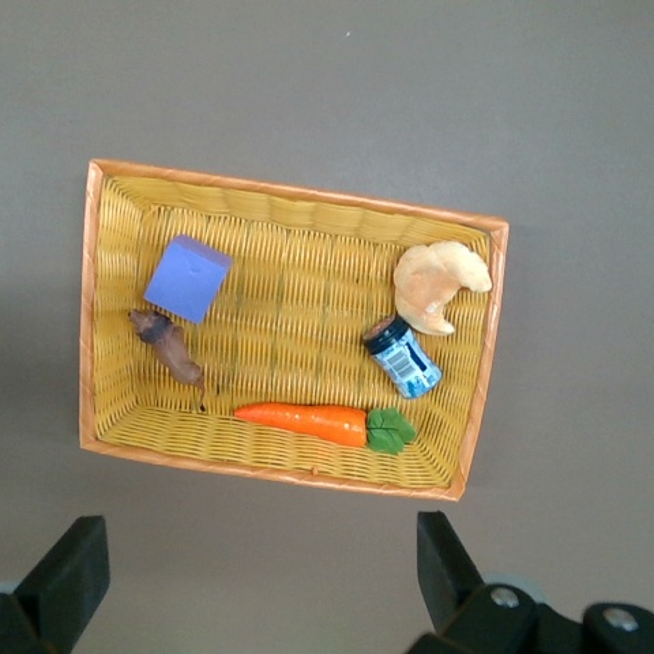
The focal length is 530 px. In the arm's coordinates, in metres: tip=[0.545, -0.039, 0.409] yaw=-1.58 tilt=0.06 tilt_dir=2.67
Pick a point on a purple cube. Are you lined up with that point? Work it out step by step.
Purple cube: pixel (191, 271)
Where the gripper would land: (295, 321)
Error right in the picture ~ -0.095 m
Error up in the picture ~ 0.056 m
Picture right, in the arm's axes = (cos(yaw), sin(yaw)) = (cos(-1.58), sin(-1.58)) = (-0.009, -1.000)
Picture up, in the arm's axes = (-sin(yaw), cos(yaw)) = (1.000, -0.009)
Move = error right * picture right + error up * picture up = -0.095 * (-0.009, -1.000) + 0.056 * (1.000, -0.009) = (0.057, 0.094) m
New position = tip + move = (0.545, -0.039) + (0.057, 0.094) = (0.602, 0.055) m
Distance to move = sqrt(0.057**2 + 0.094**2) = 0.110 m
Lined up (within 0.02 m)? 0.110 >= 0.02, so no
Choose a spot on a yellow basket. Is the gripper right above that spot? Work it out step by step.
Yellow basket: pixel (315, 255)
Where the gripper would land: (295, 321)
Error right in the picture ~ 0.021 m
Error up in the picture ~ 0.069 m
Picture right, in the arm's axes = (cos(yaw), sin(yaw)) = (cos(-1.58), sin(-1.58)) = (-0.009, -1.000)
Picture up, in the arm's axes = (-sin(yaw), cos(yaw)) = (1.000, -0.009)
Move = error right * picture right + error up * picture up = 0.021 * (-0.009, -1.000) + 0.069 * (1.000, -0.009) = (0.069, -0.022) m
New position = tip + move = (0.545, -0.039) + (0.069, -0.022) = (0.614, -0.061) m
Distance to move = sqrt(0.069**2 + (-0.022)**2) = 0.072 m
Lined up (within 0.02 m)? 0.072 >= 0.02, so no
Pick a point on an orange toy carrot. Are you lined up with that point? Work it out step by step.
Orange toy carrot: pixel (339, 425)
Where the gripper would land: (295, 321)
Error right in the picture ~ 0.047 m
Error up in the picture ~ -0.107 m
Picture right, in the arm's axes = (cos(yaw), sin(yaw)) = (cos(-1.58), sin(-1.58)) = (-0.009, -1.000)
Picture up, in the arm's axes = (-sin(yaw), cos(yaw)) = (1.000, -0.009)
Move = error right * picture right + error up * picture up = 0.047 * (-0.009, -1.000) + (-0.107) * (1.000, -0.009) = (-0.107, -0.046) m
New position = tip + move = (0.545, -0.039) + (-0.107, -0.046) = (0.438, -0.085) m
Distance to move = sqrt((-0.107)**2 + (-0.046)**2) = 0.116 m
Lined up (within 0.02 m)? 0.116 >= 0.02, so no
